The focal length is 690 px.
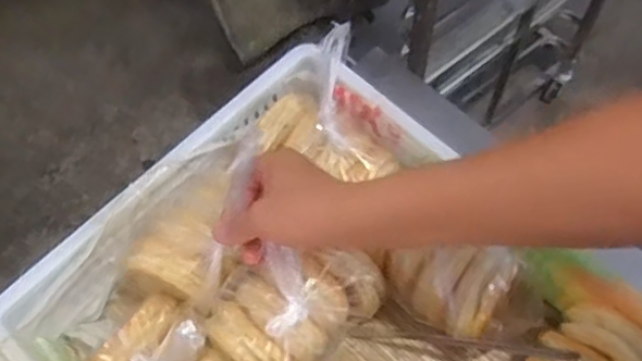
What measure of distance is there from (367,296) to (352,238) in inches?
5.77

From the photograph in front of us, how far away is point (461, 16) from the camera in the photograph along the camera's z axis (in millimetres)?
1319

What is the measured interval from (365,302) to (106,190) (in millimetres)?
1189

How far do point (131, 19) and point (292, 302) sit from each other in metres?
1.555

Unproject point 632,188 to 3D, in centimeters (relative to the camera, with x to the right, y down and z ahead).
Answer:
(18.5, 0.5, 40.1)

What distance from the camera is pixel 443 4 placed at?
4.287ft

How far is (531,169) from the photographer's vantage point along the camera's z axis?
1.406 ft

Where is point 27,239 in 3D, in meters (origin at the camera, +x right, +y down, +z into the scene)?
(-0.669, 0.137, 1.636)

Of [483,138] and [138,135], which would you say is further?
[138,135]

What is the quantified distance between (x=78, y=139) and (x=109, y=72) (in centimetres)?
19.5

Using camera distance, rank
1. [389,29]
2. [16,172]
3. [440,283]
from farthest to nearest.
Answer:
[16,172], [389,29], [440,283]

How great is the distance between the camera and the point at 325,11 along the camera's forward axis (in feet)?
4.132

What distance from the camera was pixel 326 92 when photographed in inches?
26.50

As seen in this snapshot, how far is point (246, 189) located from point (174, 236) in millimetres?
97

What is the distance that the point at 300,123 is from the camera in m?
0.695

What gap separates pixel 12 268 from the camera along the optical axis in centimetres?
163.6

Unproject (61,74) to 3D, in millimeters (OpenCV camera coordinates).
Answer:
(-661, -270, 1840)

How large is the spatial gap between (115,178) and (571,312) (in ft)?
4.242

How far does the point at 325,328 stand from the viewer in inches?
24.47

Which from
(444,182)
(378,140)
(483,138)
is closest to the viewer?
(444,182)

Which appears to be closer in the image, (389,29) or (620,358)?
(620,358)

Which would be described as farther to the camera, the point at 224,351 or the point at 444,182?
the point at 224,351

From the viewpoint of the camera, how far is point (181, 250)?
0.637m
